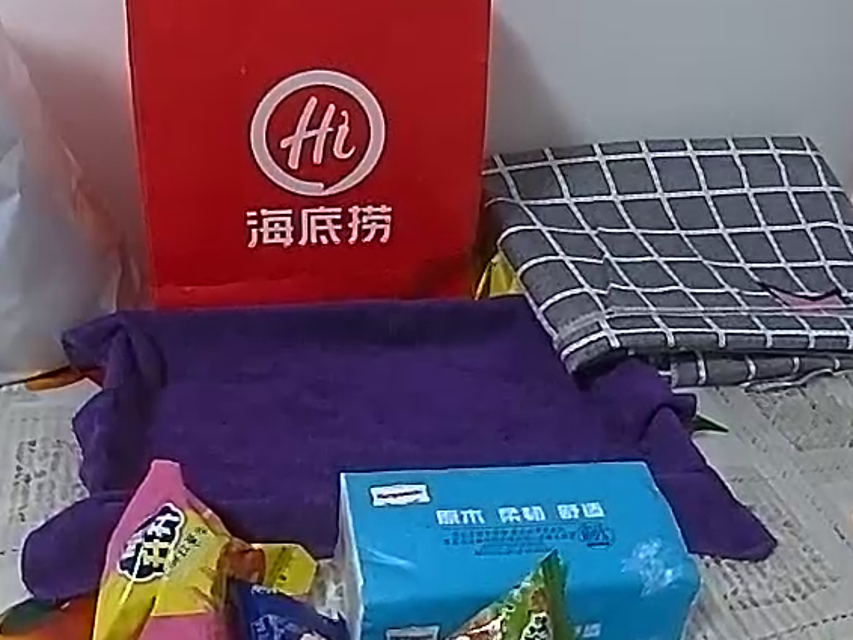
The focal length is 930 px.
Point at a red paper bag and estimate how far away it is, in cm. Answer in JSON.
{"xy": [303, 74], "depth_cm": 53.4}
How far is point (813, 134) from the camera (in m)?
0.725
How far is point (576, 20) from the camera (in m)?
0.651
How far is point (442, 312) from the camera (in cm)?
62.2
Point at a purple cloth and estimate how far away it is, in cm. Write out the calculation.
Position in the image: (261, 401)
Endpoints: (82, 456), (689, 420)
Size in the image = √((689 − 82)² + (456 − 420)²) = 608 px
Physical size ≈ 34.4 cm
Distance from the camera = focal length × physical size / size in the image = 930 × 34.4 / 608 = 52.6 cm
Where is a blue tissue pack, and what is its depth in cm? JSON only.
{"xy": [430, 550], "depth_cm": 38.7}
